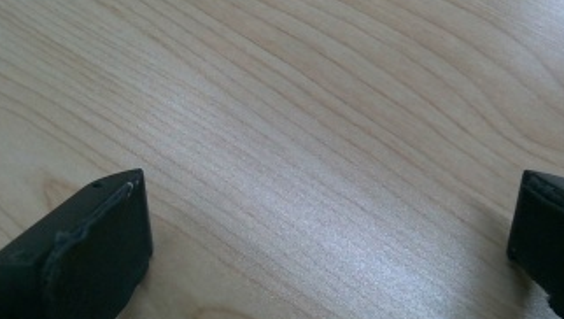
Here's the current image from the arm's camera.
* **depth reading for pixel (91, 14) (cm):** 14.1
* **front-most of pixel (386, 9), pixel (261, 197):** pixel (261, 197)
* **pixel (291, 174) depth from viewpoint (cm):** 10.9
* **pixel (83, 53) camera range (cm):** 13.2
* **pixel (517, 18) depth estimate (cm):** 13.3
